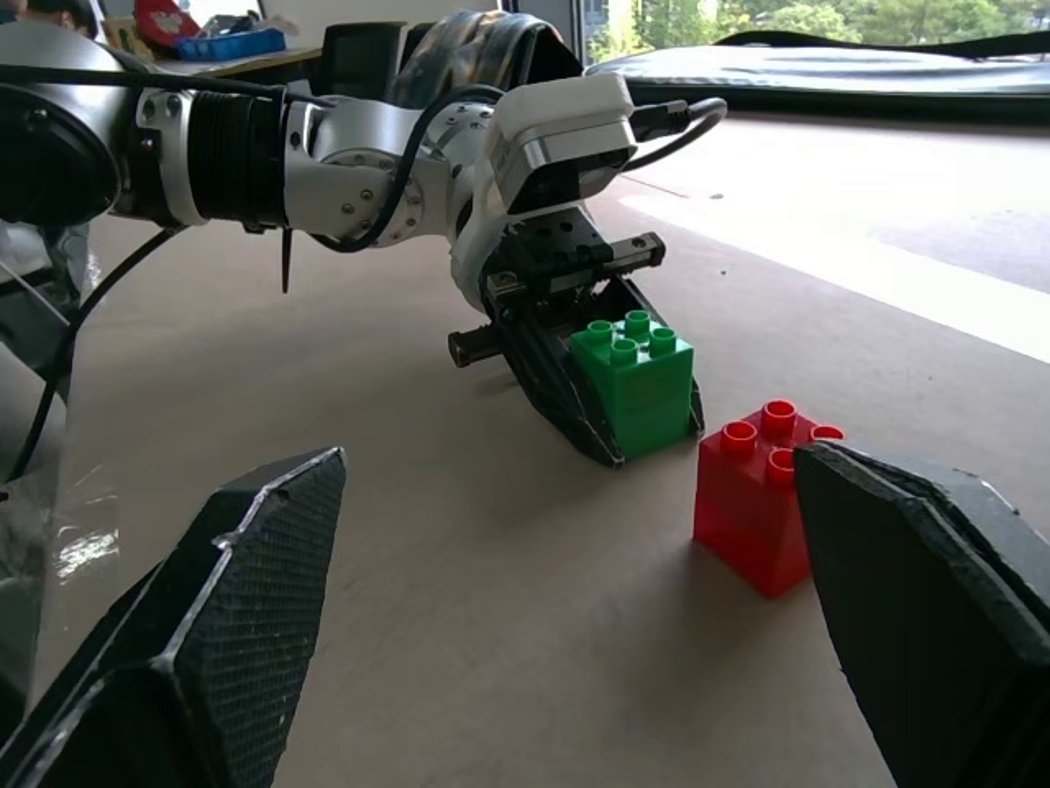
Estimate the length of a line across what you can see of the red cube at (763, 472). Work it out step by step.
Real size ≈ 5.0 cm
Opposite edges: (738, 574), (781, 402)
Size in the image = √((781 − 738)² + (574 − 402)²) = 177 px
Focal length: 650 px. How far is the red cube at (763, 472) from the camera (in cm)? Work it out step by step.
Depth = focal length × real size / size in the image = 650 × 5.0 / 177 = 18.4 cm
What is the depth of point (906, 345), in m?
0.26
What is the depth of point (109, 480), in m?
0.25
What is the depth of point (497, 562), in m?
0.20
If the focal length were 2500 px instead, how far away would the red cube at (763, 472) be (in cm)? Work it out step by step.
Depth = focal length × real size / size in the image = 2500 × 5.0 / 177 = 70.6 cm
